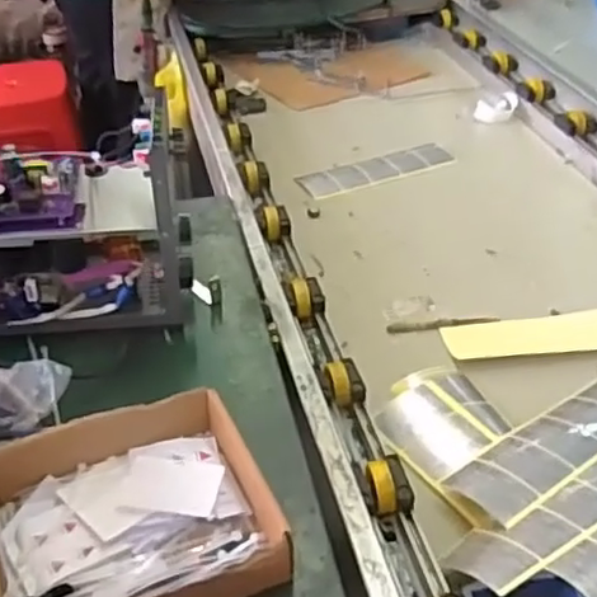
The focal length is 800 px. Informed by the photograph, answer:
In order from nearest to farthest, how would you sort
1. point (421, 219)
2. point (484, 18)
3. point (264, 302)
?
point (264, 302) → point (421, 219) → point (484, 18)

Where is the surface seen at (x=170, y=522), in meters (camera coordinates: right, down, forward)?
(-0.103, 0.181, 0.644)

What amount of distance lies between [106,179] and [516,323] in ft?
1.743

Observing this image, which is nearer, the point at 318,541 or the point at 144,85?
the point at 318,541

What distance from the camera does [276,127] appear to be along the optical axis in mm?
1507

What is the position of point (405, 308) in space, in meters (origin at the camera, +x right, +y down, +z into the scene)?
(0.139, 0.012, 1.046)

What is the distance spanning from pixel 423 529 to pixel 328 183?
72.1cm

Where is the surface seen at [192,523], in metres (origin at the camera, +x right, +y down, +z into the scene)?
(-0.086, 0.182, 0.646)

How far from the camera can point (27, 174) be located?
82.2 centimetres

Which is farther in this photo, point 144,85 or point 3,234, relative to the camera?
point 144,85

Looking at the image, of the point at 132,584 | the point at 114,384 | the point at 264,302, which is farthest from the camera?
the point at 264,302

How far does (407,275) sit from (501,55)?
30.34 inches

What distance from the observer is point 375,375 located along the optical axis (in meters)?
0.934

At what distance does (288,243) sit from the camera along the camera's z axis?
1.116 metres

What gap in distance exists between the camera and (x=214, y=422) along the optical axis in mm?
711

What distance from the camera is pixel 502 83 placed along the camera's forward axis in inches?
64.36

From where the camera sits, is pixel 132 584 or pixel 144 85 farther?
pixel 144 85

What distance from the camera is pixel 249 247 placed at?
101.6cm

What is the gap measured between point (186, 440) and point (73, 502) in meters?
0.111

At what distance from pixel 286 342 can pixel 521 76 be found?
946mm

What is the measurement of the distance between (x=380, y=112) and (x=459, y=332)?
0.715 meters

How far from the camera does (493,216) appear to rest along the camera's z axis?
1.243m

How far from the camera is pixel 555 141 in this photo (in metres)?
1.433
